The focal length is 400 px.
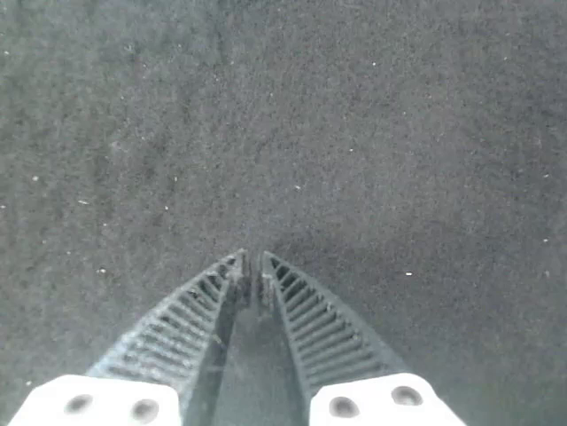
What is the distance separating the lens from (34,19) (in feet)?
0.498

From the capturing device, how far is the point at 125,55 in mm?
152

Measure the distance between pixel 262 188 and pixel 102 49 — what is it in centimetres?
8.0

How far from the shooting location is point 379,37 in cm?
15.0

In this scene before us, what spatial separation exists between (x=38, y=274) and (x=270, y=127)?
0.100m

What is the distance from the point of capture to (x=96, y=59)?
0.500 ft

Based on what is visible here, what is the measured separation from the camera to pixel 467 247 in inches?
5.72

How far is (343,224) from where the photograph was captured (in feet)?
0.481

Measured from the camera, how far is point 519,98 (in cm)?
14.8

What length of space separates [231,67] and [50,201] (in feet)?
0.276

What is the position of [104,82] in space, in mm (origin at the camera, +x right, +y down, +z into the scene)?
(-66, -48, 152)

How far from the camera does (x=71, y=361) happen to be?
139mm

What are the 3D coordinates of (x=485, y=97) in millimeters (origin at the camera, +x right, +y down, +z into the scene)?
(76, -41, 149)

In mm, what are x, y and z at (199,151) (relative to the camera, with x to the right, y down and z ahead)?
(-30, -22, 152)

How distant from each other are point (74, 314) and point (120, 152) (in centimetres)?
6.0

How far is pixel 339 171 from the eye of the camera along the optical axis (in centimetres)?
14.8

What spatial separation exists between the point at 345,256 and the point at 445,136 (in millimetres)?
58

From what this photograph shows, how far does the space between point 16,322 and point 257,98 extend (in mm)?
120
